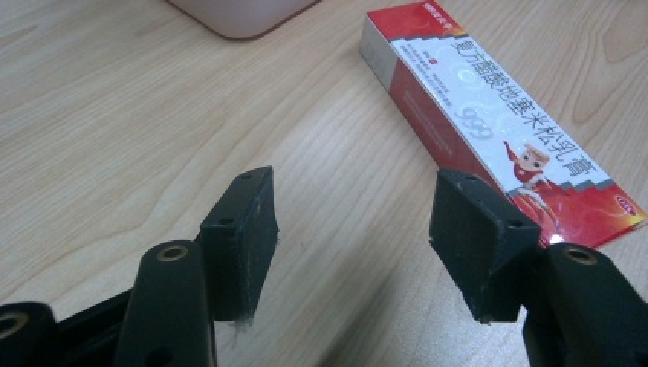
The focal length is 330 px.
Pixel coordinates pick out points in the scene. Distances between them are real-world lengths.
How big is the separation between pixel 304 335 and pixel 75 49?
0.201 meters

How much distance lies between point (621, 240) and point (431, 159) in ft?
0.260

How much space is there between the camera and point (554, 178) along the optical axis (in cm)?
11.7

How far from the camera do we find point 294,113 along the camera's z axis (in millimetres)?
163

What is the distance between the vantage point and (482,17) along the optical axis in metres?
0.208

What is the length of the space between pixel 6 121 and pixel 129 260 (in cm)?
10.5

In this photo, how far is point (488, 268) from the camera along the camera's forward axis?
0.241 ft

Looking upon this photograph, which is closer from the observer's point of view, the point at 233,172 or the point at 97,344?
the point at 97,344

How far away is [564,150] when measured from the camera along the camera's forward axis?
124 mm

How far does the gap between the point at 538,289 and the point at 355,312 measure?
62 millimetres

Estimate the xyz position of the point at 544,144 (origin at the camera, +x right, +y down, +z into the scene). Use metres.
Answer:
(0.084, -0.015, 0.125)

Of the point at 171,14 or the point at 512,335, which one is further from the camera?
the point at 171,14

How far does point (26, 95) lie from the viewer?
16.9cm

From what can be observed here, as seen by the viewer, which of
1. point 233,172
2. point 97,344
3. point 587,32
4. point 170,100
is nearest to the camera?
point 97,344

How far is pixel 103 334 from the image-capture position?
6.4cm

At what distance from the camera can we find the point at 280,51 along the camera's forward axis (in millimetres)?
188

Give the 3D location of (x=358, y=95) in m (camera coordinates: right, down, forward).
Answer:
(0.017, -0.045, 0.170)
